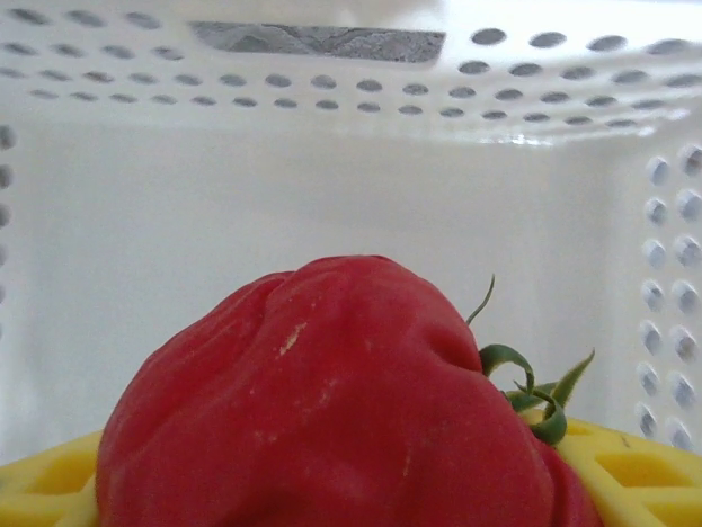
**Question:** In this image, which is closer: point x=542, y=354 or point x=441, y=371?
**Answer:** point x=441, y=371

**Question:** What is the distance between point x=542, y=354 and point x=124, y=108, measured point to point (centimetres)? Roughly is fine. Number only.
**Answer:** 19

**Question:** Is point x=60, y=212 out past 10 cm from the camera? Return a boolean.
**Answer:** true

**Question:** Distance, point x=134, y=202 to point x=561, y=233 (centimetres)? Roughly is fine. Number only.
**Answer:** 17

